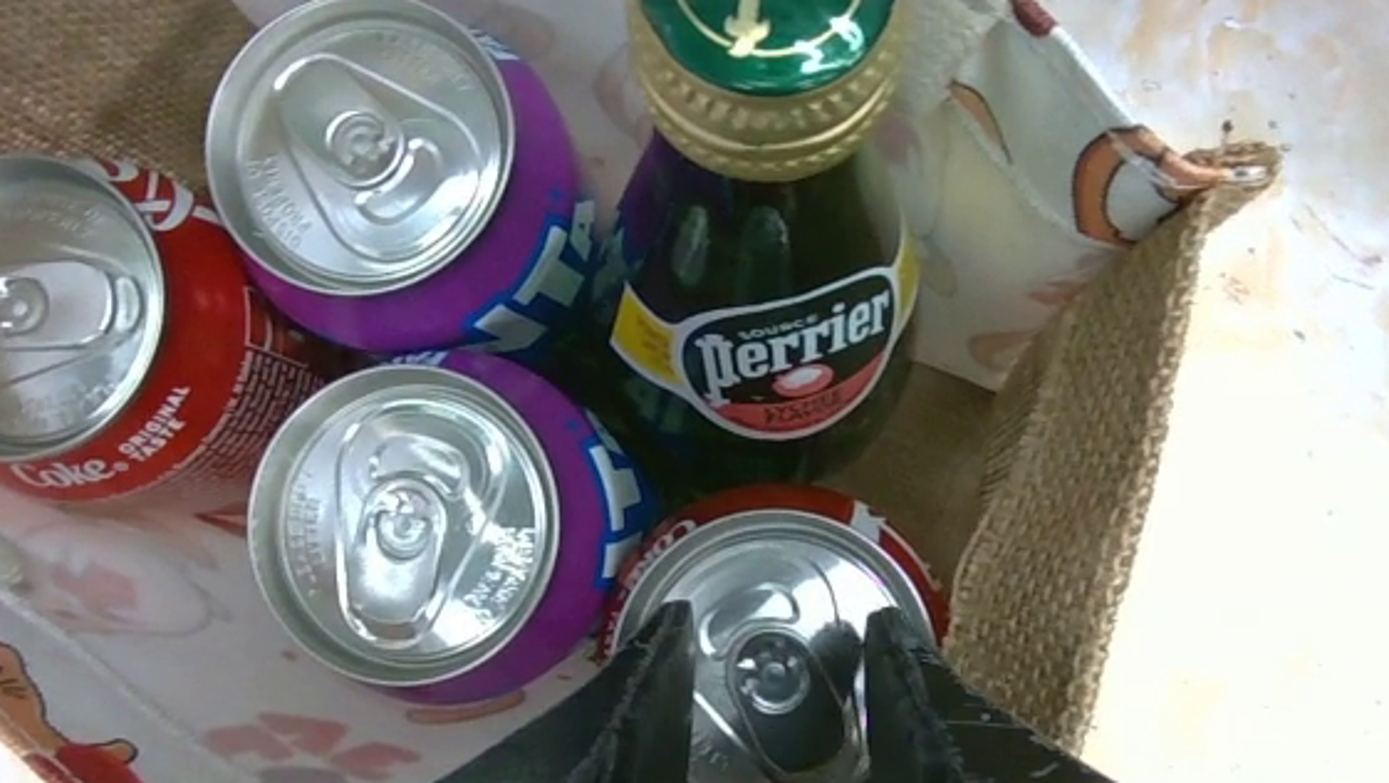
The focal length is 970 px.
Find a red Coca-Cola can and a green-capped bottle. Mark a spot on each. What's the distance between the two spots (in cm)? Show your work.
Red Coca-Cola can: pixel (137, 372), depth ≈ 16.2 cm
Green-capped bottle: pixel (758, 273), depth ≈ 12.8 cm
Gap across the image ≈ 10.6 cm
Depth gap = 16.2 − 12.8 = 3.4 cm
Distance = √(gap across the image² + depth gap²) = √(10.6² + 3.4²) = 11.1 cm
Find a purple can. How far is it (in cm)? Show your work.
Location: (402, 199)
Opposite edges: (210, 164), (583, 184)
Span in pixels = √((583 − 210)² + (184 − 164)²) = 374 px
Actual span ≈ 6.3 cm
Distance from the camera = focal length × actual span / span in pixels = 970 × 6.3 / 374 = 16.3 cm
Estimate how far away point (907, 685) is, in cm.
11.2
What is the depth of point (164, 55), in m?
0.170
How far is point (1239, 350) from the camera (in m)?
0.271
